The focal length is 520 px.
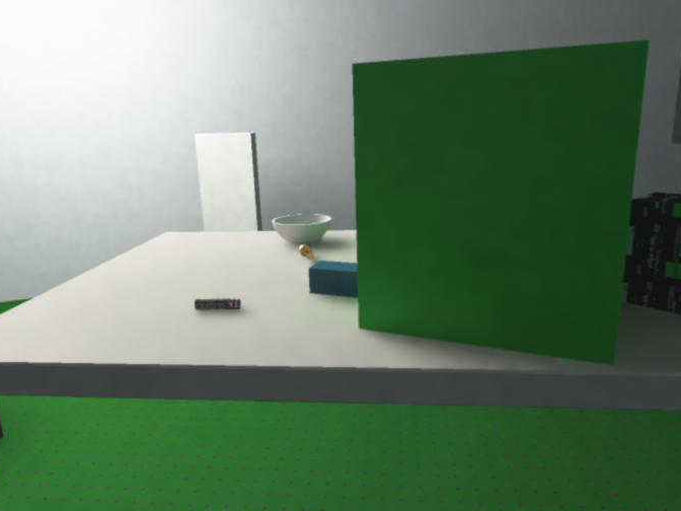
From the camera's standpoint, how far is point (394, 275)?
1.416 feet

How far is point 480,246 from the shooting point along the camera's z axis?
39.6 cm

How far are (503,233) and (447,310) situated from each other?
7.7 cm

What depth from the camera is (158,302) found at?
544 millimetres

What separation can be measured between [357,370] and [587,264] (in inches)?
7.13

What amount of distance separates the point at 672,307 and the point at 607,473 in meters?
1.228

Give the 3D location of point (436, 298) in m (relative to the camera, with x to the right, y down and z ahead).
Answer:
(0.077, 0.035, 0.421)

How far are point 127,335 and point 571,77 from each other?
0.406 metres

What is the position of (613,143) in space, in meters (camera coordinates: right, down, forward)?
(0.180, -0.074, 0.343)

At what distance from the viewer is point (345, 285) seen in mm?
540

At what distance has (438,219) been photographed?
405 millimetres

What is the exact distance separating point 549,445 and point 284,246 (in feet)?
4.098

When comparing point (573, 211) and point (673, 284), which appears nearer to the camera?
point (573, 211)

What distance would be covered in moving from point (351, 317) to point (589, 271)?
20.8 centimetres

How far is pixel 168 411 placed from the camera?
73.25 inches

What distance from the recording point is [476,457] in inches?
61.01

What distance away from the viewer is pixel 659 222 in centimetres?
46.4

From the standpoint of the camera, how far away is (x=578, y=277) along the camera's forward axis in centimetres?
37.2

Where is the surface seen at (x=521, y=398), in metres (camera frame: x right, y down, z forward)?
(0.131, 0.104, 0.378)
